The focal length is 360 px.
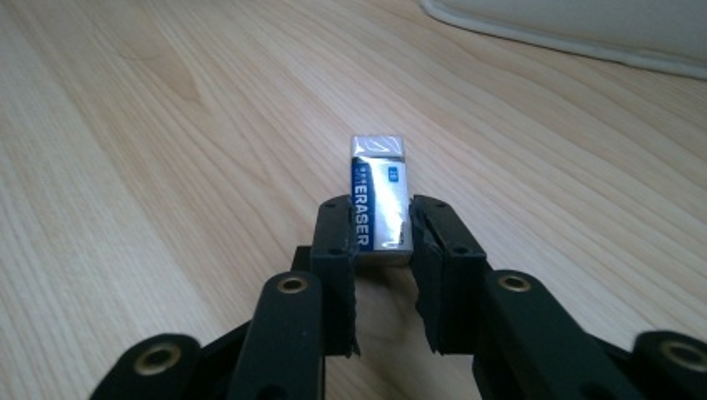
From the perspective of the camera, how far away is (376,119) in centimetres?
14.1

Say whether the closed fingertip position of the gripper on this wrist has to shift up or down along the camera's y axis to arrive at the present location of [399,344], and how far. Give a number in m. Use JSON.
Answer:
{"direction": "down", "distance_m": 0.033}

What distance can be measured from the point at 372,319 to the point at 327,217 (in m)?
0.038

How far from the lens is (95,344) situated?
0.322 feet

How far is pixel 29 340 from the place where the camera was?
0.099 m

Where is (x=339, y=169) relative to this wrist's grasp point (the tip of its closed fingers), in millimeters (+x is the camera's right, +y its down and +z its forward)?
(-14, -17, 16)

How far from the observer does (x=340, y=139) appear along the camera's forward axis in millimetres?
136

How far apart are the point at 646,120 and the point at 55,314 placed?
21.3 cm

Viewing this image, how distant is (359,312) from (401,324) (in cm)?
1.2

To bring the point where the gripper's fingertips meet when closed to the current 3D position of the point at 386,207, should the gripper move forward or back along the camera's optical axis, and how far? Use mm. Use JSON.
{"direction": "back", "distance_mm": 20}

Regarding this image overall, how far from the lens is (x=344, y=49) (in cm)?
16.2

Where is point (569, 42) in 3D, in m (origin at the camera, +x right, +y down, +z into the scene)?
(0.097, -0.070, 0.161)

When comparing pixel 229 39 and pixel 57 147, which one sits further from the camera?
pixel 229 39

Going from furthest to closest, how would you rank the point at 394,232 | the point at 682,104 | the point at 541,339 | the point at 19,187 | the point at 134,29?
the point at 134,29 → the point at 682,104 → the point at 19,187 → the point at 394,232 → the point at 541,339

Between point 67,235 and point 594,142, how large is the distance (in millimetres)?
186

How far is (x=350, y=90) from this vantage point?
14.9cm

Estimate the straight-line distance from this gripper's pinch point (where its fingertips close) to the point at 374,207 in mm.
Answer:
21

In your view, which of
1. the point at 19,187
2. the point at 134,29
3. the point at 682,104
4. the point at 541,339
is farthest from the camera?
the point at 134,29

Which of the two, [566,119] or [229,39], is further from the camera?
[229,39]

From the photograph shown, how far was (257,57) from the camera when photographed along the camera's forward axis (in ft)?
0.523

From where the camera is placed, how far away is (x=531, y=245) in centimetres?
11.4

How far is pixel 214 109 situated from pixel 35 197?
67mm

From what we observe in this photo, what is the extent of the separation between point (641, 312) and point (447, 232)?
0.243 feet

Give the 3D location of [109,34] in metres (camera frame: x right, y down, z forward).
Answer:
(-0.114, -0.078, 0.168)

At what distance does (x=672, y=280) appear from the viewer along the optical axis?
0.356ft

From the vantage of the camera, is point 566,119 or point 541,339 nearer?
point 541,339

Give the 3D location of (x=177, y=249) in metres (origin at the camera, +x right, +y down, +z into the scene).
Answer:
(-0.055, 0.015, 0.112)
